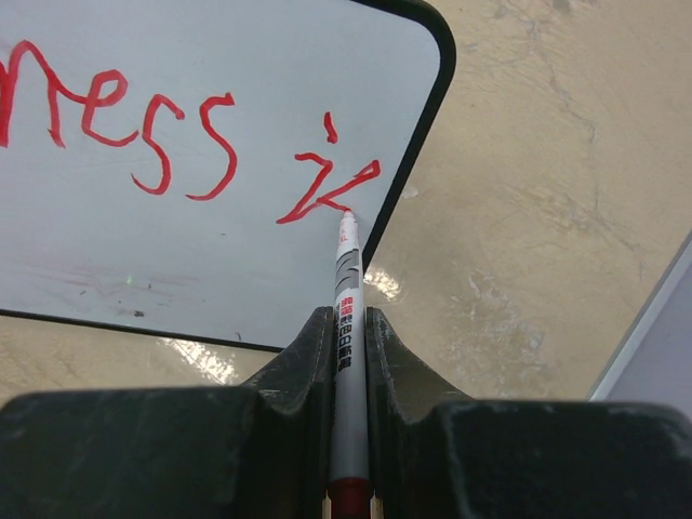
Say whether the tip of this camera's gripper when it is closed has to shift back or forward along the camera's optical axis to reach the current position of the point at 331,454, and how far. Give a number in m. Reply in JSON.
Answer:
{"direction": "back", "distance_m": 0.055}

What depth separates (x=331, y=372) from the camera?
10.9 cm

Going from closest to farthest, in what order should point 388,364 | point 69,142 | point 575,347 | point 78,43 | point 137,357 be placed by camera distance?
point 388,364 → point 78,43 → point 69,142 → point 137,357 → point 575,347

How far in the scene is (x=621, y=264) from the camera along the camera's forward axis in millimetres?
312

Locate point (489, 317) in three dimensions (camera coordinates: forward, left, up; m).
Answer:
(0.298, -0.094, -0.036)

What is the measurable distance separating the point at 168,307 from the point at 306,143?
0.442ft

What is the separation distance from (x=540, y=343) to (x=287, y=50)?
0.840 ft

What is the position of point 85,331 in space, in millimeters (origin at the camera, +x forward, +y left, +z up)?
(266, 170, -41)

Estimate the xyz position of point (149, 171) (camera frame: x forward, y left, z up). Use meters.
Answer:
(0.179, 0.087, 0.040)

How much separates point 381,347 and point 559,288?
24.6 centimetres

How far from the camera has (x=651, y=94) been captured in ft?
1.052

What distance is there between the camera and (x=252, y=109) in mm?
159

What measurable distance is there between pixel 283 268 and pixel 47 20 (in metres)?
0.133

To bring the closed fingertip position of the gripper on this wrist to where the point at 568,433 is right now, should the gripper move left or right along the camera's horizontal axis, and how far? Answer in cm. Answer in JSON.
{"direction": "right", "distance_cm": 1.8}

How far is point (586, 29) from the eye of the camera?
0.316 metres

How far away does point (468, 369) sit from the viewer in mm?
295

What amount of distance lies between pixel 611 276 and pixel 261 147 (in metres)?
0.272

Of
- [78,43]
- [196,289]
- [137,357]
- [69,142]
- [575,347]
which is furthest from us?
[575,347]

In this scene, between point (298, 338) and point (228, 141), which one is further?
point (228, 141)

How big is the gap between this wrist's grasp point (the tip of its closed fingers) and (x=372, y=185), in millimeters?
64

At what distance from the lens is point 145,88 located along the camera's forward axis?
15.4 centimetres

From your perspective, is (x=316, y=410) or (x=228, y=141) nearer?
(x=316, y=410)

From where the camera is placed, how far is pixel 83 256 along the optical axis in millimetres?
213

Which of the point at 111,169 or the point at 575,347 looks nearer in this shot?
the point at 111,169

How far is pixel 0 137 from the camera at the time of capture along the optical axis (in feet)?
0.553

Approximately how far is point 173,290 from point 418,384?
18.6cm

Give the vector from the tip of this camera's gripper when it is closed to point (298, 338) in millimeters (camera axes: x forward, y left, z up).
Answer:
(-38, 13, -1)
